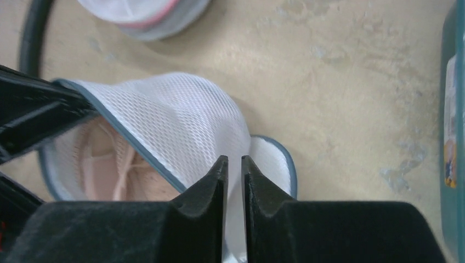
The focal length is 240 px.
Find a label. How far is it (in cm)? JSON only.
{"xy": [451, 82], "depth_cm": 22.6}
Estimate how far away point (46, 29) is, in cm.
40.3
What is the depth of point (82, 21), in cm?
38.7
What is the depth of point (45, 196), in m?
0.371
